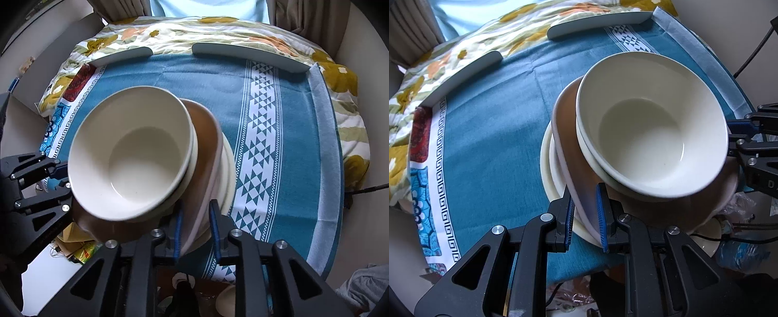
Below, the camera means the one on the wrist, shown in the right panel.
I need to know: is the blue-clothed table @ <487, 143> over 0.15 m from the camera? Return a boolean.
true
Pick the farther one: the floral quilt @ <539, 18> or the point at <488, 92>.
the floral quilt @ <539, 18>
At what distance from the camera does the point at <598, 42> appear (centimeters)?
about 27.0 cm
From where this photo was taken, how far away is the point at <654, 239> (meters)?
about 0.068 m
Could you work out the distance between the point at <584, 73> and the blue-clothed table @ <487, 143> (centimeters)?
about 20.5 cm
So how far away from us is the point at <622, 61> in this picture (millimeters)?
about 110 mm
